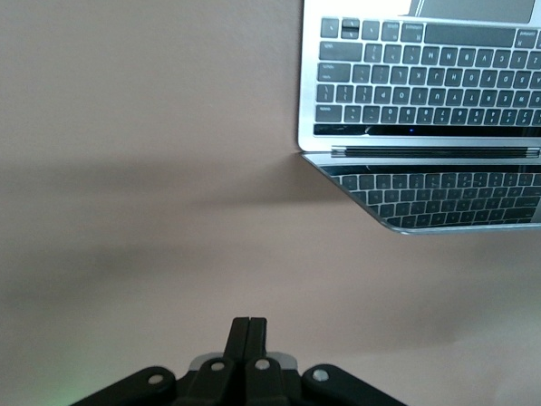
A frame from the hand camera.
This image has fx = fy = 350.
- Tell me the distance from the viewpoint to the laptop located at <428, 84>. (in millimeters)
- It's about 336 mm away.
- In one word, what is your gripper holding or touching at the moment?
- Nothing
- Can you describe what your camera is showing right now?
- An open silver laptop with dark keys appears upside down at the upper right on a plain beige surface, with my black gripper at the bottom edge.
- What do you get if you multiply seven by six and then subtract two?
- Forty
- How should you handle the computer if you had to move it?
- Close it gently first, then support it by its base without squeezing the screen.
